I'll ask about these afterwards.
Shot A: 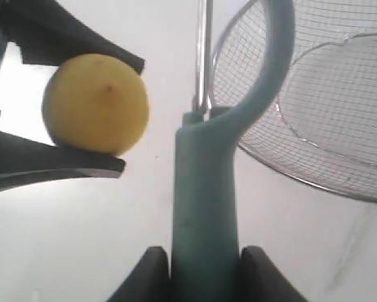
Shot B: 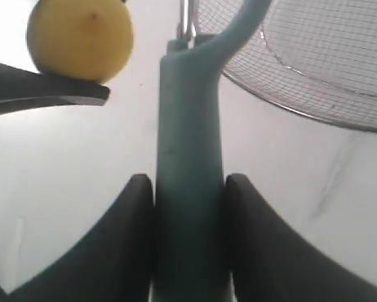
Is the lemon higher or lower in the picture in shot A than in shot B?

lower

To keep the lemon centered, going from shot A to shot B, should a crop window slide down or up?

up

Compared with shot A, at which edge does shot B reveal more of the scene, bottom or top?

bottom

